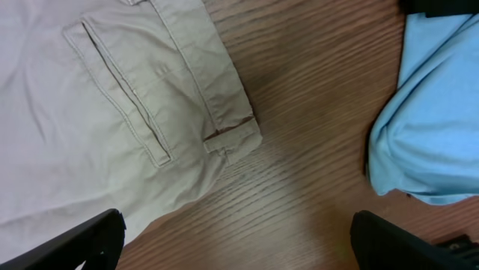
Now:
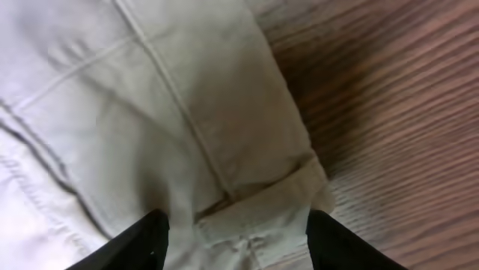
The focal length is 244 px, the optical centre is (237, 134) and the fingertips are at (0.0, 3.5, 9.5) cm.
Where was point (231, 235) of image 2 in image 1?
[218, 147]
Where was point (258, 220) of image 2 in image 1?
[229, 141]
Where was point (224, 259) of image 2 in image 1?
[214, 159]
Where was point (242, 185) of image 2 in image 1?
[223, 127]
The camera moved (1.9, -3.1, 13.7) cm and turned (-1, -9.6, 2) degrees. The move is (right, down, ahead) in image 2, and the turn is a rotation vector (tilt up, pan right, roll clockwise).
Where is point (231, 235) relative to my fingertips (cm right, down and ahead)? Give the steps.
Match in image 1: (218, 147)
Lens distortion: small
Without the rotation = (218, 147) rotated by (1, 9.6, -2) degrees = (259, 143)
Shift in y = 143 - 235 = -92 px
Pixels from centre = 143 - 134 = 9 px
Depth = (focal length * move down - pixels from centre * move ahead) / shift = (244 * (-3.1) - 9 * 13.7) / (-92) = (-756.4 - 123.3) / (-92) = -879.7 / (-92) = 9.6 cm
Right of the camera = (x - centre x) * depth / focal length = (231 - 237) * 9.6 / 244 = -0.2 cm
Down from the camera = (y - centre y) * depth / focal length = (235 - 134) * 9.6 / 244 = 4.0 cm
Offset = (right, down, depth) - fingertips = (-0.2, 4.0, 9.6) - (0.0, 3.5, 9.5) = (-0.2, 0.5, 0.1) cm
Between the fingers? yes
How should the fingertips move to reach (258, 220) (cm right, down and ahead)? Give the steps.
Match in image 1: (229, 141)
Lens distortion: small
Without the rotation = (229, 141) rotated by (1, 9.6, -2) degrees = (270, 136)
Shift in y = 136 - 220 = -84 px
Pixels from centre = 136 - 134 = 2 px
Depth = (focal length * move down - pixels from centre * move ahead) / shift = (244 * (-3.1) - 2 * 13.7) / (-84) = (-756.4 - 27.4) / (-84) = -783.8 / (-84) = 9.3 cm
Right of the camera = (x - centre x) * depth / focal length = (258 - 237) * 9.3 / 244 = 0.8 cm
Down from the camera = (y - centre y) * depth / focal length = (220 - 134) * 9.3 / 244 = 3.3 cm
Offset = (right, down, depth) - fingertips = (0.8, 3.3, 9.3) - (0.0, 3.5, 9.5) = (0.8, -0.2, -0.2) cm
Between the fingers? yes
